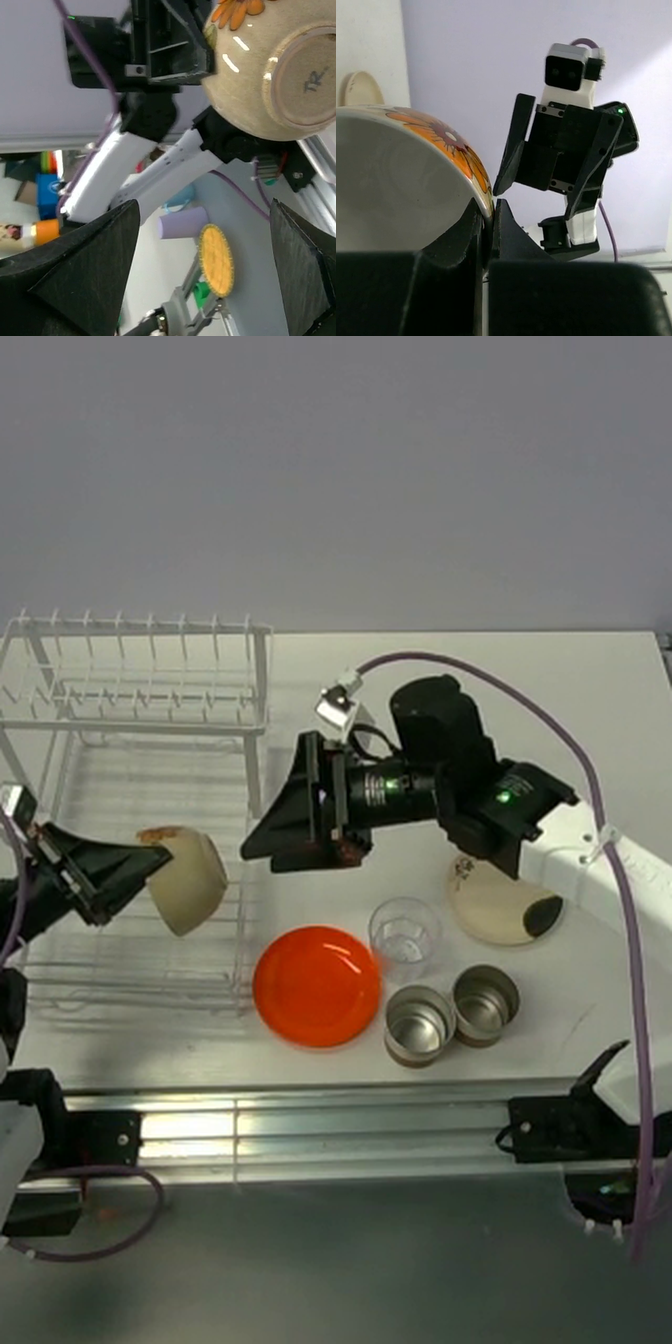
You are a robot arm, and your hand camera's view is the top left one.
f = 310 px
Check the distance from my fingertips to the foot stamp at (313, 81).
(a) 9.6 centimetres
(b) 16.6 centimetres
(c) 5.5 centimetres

(a) 9.6 centimetres

